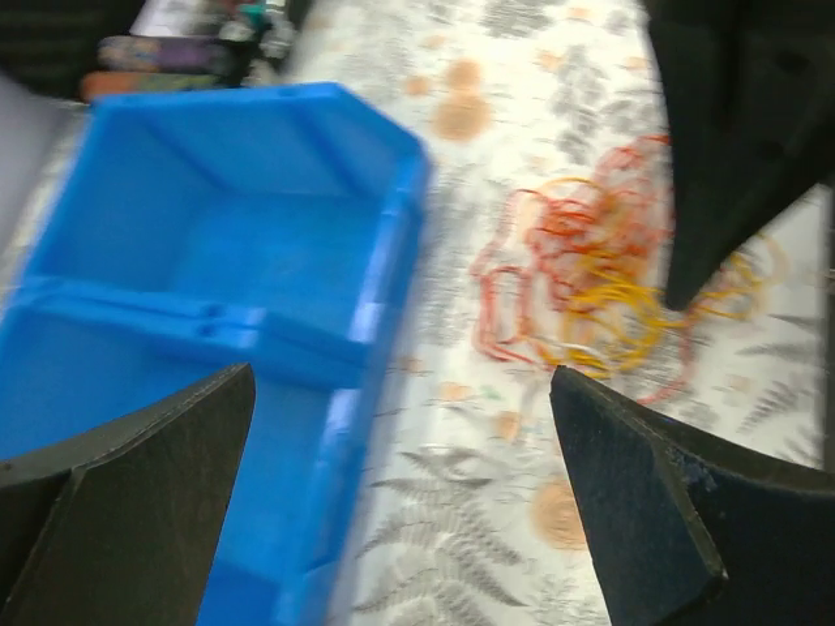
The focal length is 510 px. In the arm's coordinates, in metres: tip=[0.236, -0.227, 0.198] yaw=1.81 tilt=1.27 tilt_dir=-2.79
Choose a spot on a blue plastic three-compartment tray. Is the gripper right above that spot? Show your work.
Blue plastic three-compartment tray: pixel (236, 224)
Spot straight below the gripper: (505, 450)
Gap right in the picture ~ -0.213 m
Gap up in the picture ~ 0.192 m
Picture right, in the arm's axes = (cos(yaw), sin(yaw)) = (cos(1.81), sin(1.81)) = (-0.237, 0.972)
Picture up, in the arm's axes = (-sin(yaw), cos(yaw)) = (-0.972, -0.237)
Move = gap right * picture right + gap up * picture up = -0.213 * (-0.237, 0.972) + 0.192 * (-0.972, -0.237) = (-0.136, -0.253) m
Target = tip + move = (0.236, -0.227) + (-0.136, -0.253) = (0.100, -0.480) m
Distance to move = sqrt((-0.136)**2 + (-0.253)**2) = 0.287 m
Lined up (within 0.02 m)? 0.287 >= 0.02, so no
